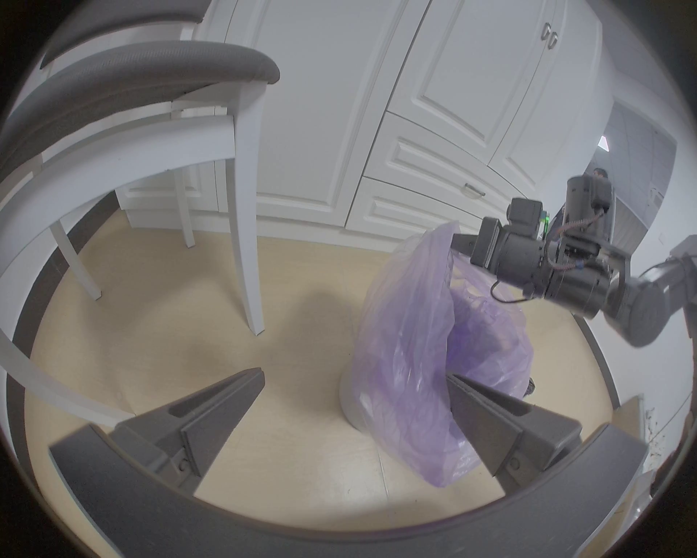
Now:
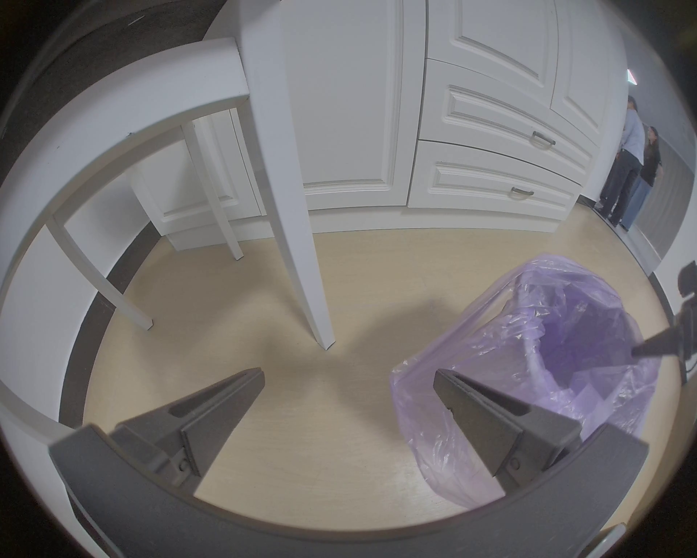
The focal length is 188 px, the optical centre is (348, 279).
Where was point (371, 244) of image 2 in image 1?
[309, 254]
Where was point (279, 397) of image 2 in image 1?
[212, 371]
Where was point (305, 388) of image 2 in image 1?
[235, 365]
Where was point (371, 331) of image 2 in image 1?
[295, 325]
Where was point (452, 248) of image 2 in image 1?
[378, 268]
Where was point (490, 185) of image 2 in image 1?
[418, 221]
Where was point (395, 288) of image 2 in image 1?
[321, 293]
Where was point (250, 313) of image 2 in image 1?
[194, 297]
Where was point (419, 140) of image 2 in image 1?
[363, 176]
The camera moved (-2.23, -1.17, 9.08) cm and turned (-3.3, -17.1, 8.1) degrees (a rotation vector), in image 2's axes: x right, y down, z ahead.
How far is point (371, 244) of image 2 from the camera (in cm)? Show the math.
In image 1: (309, 254)
Lens distortion: small
Corrected for the turn = (309, 254) rotated by (3.3, 17.1, -8.1) degrees = (362, 245)
Shift in x = 362 − 371 = -9 px, too small to triangulate
Depth by eye ≈ 52.2 cm
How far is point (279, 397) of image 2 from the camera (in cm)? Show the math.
In image 1: (212, 371)
Lens distortion: too large to triangulate
Depth by eye ≈ 27.4 cm
